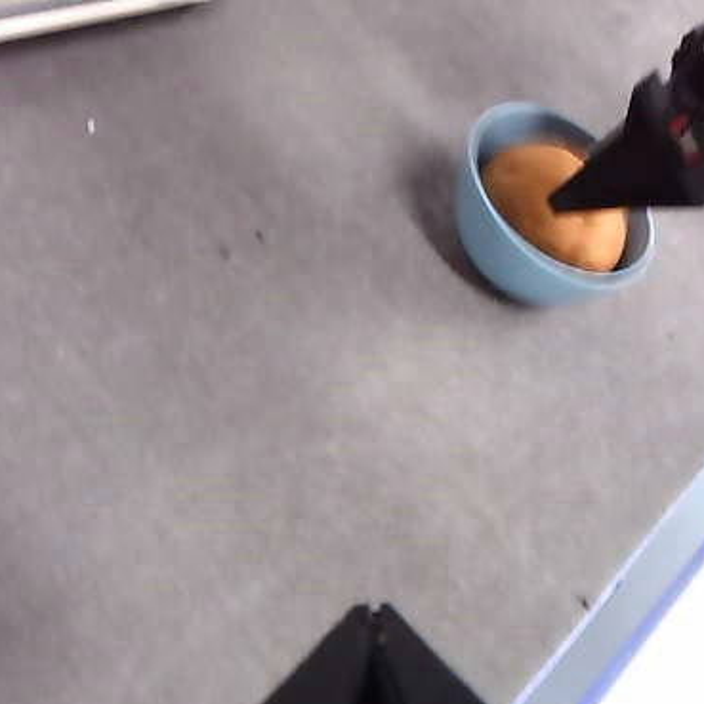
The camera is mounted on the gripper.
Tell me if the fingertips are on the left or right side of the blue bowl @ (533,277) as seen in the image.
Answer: Left
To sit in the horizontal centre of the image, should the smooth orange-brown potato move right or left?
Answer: Left
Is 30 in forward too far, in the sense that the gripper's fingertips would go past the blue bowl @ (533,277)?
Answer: Yes
